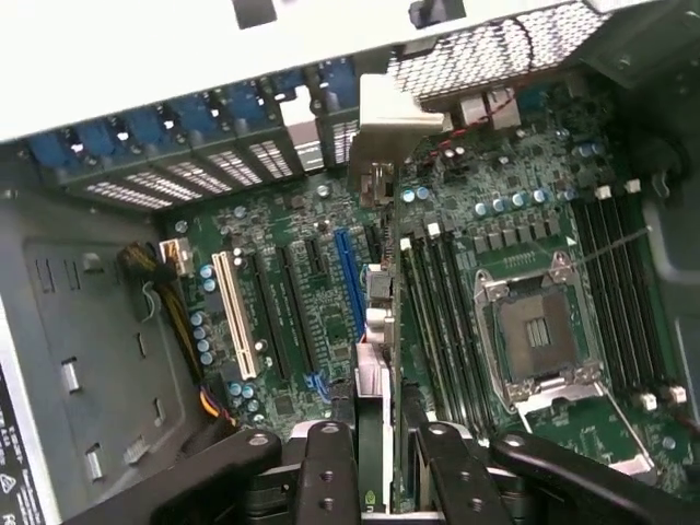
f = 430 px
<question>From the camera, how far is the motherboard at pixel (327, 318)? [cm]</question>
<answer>29.6 cm.</answer>
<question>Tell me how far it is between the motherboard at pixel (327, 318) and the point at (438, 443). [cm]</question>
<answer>20.0 cm.</answer>
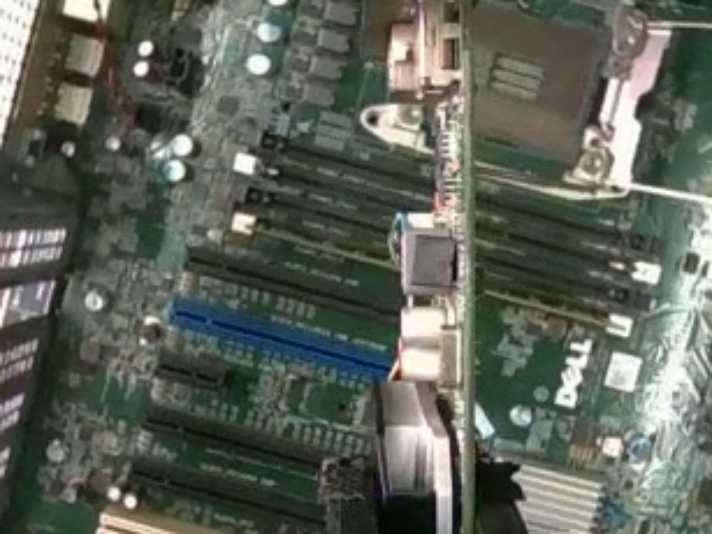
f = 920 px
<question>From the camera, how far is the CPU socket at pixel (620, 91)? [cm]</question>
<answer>32.8 cm.</answer>
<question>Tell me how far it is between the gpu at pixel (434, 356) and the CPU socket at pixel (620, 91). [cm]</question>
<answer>20.8 cm.</answer>
